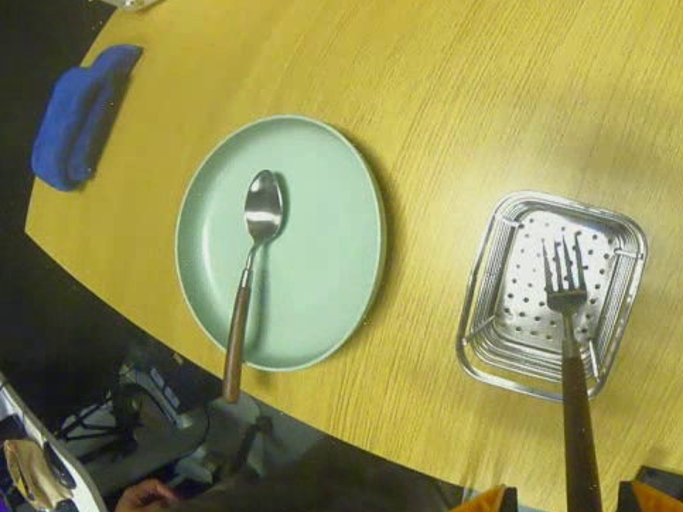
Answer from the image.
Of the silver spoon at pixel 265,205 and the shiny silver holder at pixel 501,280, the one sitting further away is the silver spoon.
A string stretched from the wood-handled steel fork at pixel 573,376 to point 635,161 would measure 181 millimetres.
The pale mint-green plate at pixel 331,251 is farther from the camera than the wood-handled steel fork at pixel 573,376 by 176 millimetres.
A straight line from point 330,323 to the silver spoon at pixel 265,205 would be 121 millimetres long.
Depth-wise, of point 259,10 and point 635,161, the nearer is point 635,161.
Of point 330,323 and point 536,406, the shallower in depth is point 536,406.
